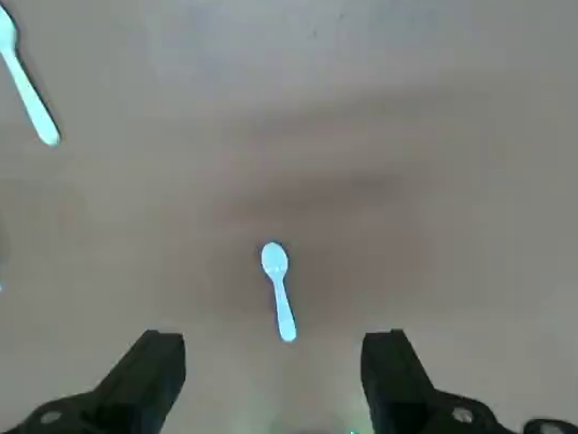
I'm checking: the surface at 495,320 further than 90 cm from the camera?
no

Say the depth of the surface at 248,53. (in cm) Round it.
44 cm

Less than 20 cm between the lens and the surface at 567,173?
no

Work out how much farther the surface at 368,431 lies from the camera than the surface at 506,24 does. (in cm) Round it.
24 cm

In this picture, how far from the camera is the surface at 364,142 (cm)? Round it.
48 cm

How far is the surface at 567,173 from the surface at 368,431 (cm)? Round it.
48 cm

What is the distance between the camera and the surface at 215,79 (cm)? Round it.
45 cm

